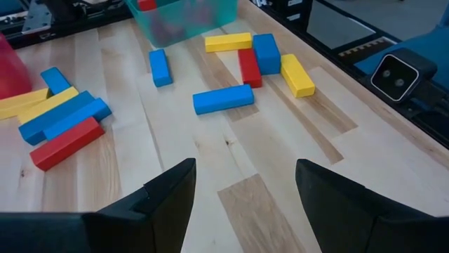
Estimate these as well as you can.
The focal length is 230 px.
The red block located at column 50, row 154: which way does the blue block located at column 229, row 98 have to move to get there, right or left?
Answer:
left
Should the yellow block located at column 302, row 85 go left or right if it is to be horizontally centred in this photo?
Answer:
left
